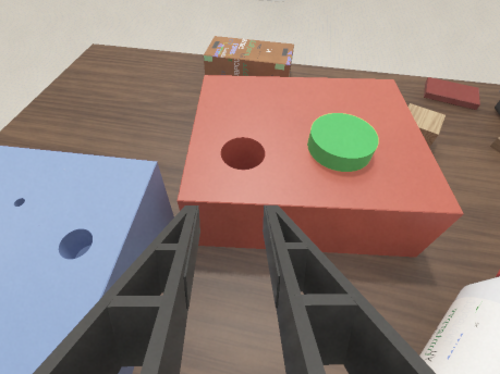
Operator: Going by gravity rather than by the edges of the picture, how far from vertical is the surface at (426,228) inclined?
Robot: 0 degrees.
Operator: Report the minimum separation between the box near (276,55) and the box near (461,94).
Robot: 15 centimetres.
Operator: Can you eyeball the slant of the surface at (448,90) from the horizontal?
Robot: 1 degree.
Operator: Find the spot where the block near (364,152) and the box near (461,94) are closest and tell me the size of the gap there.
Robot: 9 centimetres.
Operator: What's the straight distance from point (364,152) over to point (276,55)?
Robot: 19 centimetres.
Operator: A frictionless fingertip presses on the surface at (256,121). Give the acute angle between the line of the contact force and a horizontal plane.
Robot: 90 degrees.
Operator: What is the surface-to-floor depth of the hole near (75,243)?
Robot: 2 centimetres.
